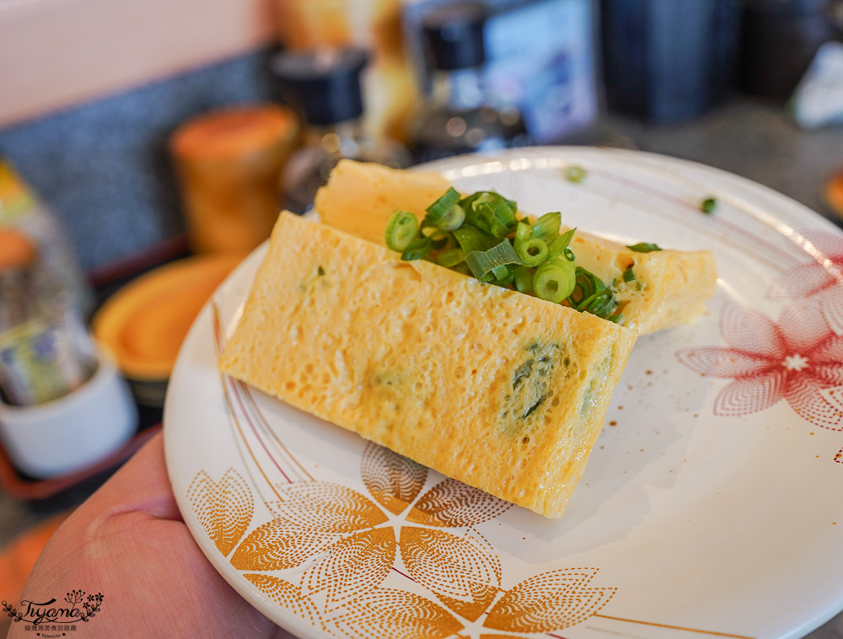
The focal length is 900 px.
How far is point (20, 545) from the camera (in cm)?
34.5
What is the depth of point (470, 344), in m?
0.250
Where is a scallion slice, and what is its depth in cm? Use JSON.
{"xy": [491, 260], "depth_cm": 25.3}
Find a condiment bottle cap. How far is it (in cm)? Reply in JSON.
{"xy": [322, 83], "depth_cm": 38.4}
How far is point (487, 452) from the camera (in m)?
0.243
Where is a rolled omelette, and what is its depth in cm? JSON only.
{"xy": [429, 363], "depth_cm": 25.3}
